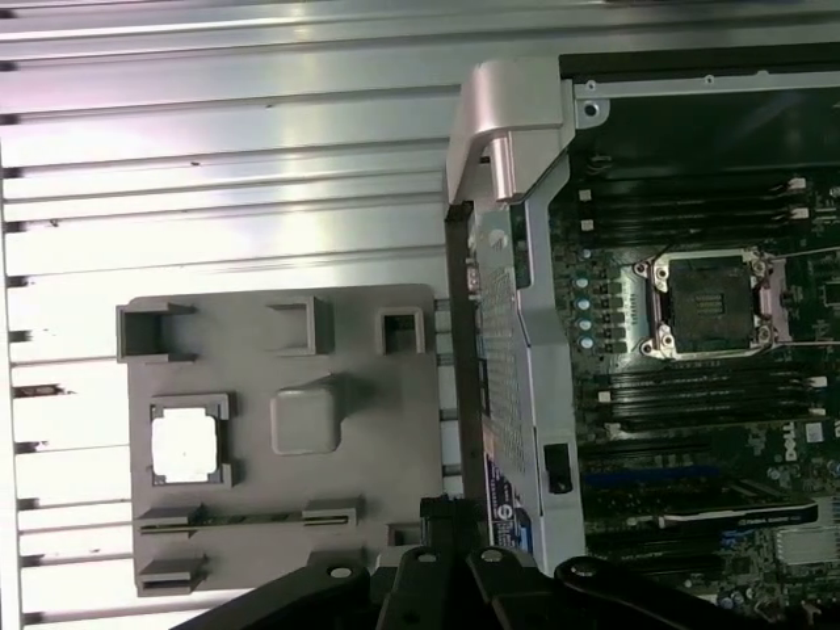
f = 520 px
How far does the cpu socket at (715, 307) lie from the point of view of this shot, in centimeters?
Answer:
Approximately 36.0 centimeters
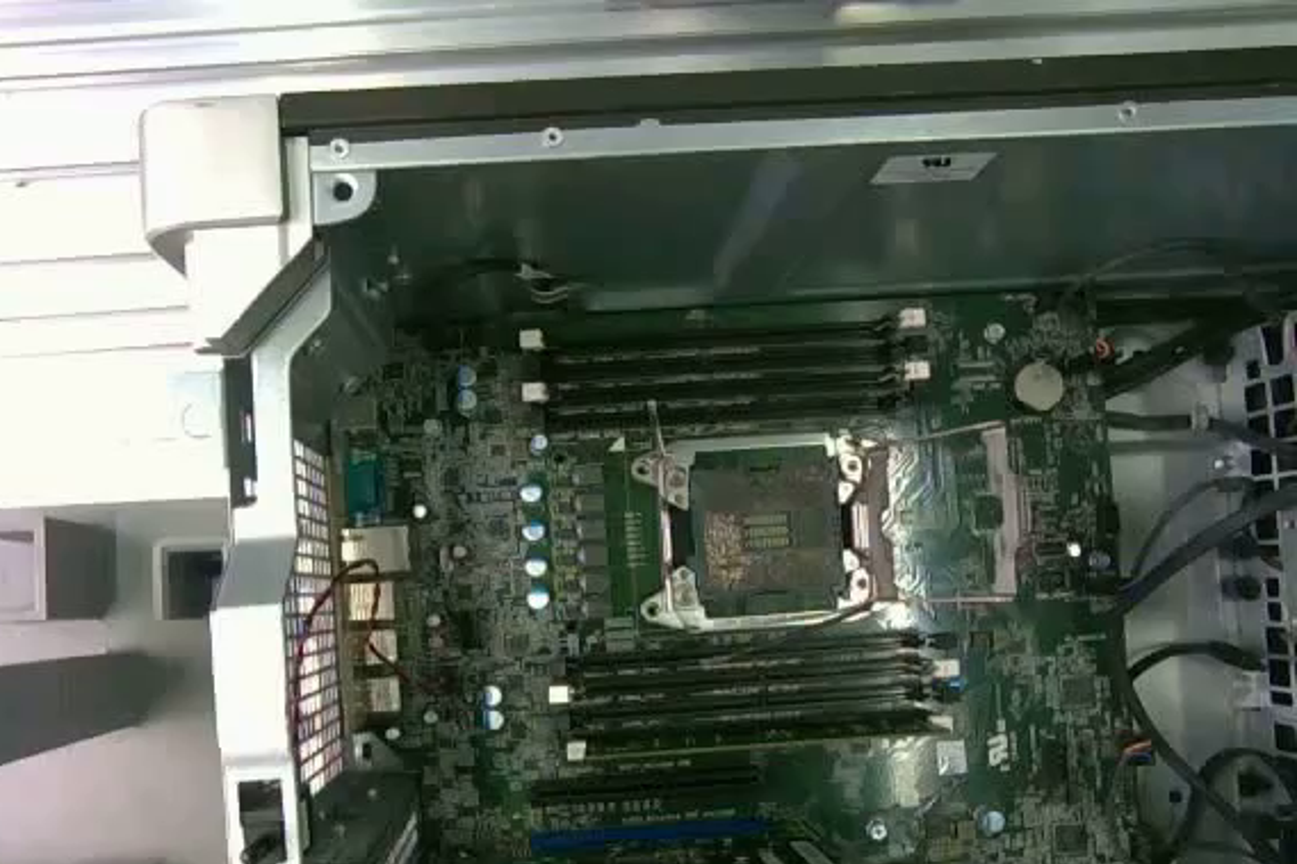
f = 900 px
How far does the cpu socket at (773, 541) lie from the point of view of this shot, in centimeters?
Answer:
Approximately 35.7 centimeters
